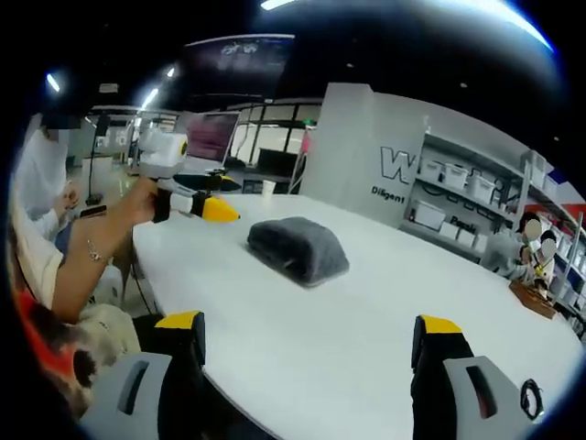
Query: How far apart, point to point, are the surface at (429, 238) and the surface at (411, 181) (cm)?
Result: The distance is about 80 cm.
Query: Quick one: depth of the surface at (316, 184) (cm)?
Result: 299 cm or so.
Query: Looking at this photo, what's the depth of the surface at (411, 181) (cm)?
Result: It's about 185 cm away.
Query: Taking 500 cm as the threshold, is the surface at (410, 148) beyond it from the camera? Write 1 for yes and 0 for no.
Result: 0
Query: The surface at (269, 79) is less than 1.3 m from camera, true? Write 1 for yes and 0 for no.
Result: 1
